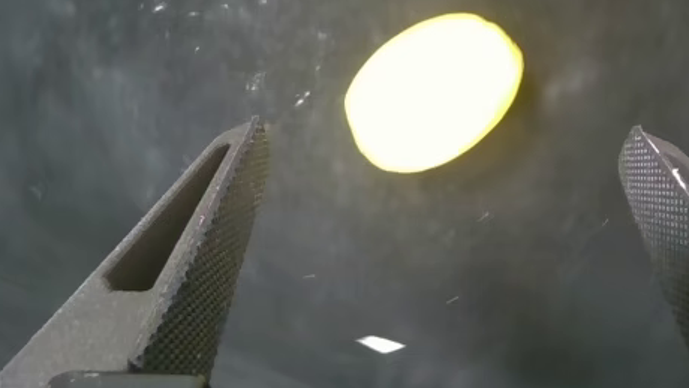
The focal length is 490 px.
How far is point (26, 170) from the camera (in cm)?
32.2
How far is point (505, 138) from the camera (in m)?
0.248
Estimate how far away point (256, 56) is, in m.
0.270
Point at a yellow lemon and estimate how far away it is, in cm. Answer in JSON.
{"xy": [432, 92], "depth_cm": 20.6}
